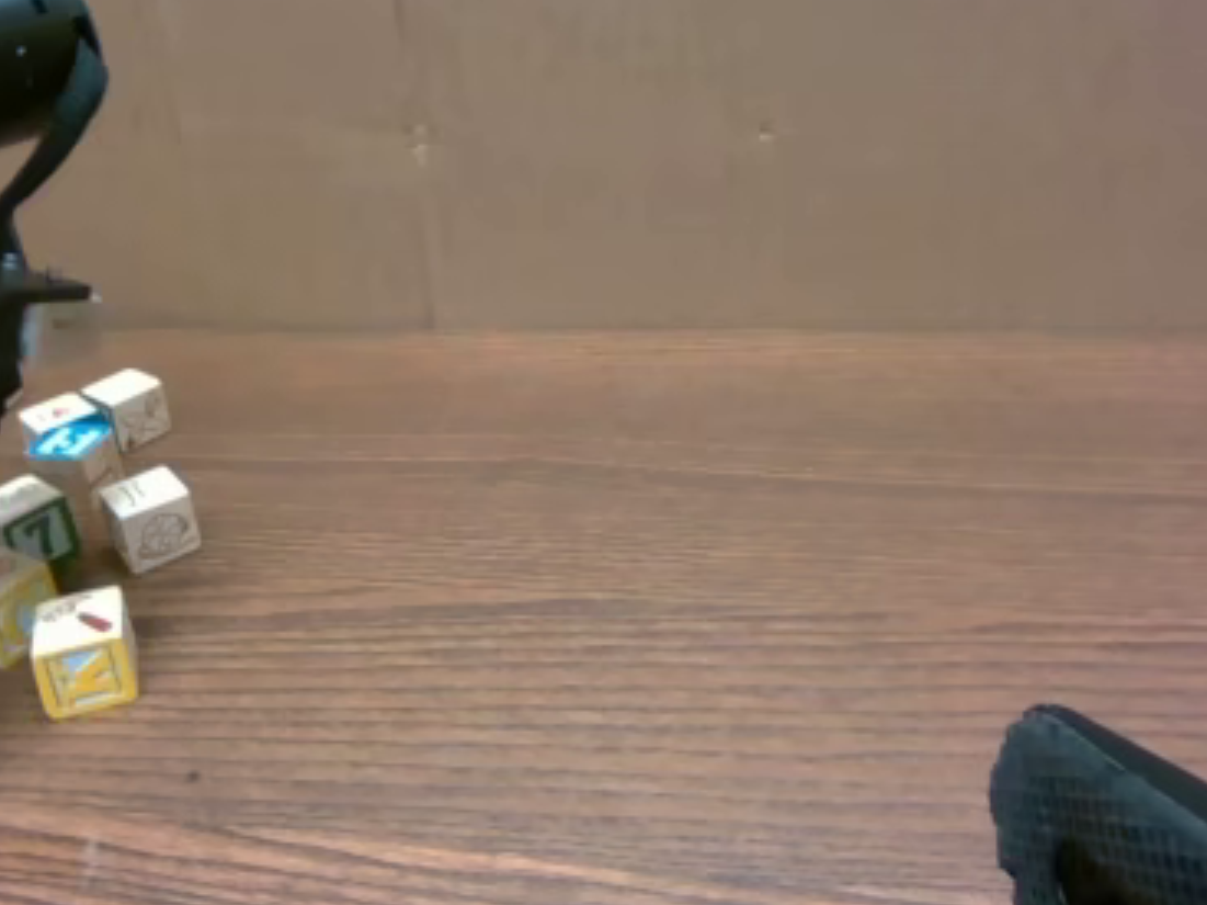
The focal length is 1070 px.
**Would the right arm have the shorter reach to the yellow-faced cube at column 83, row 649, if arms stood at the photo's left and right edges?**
No

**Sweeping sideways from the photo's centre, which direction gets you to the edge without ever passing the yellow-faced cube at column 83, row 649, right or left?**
Right

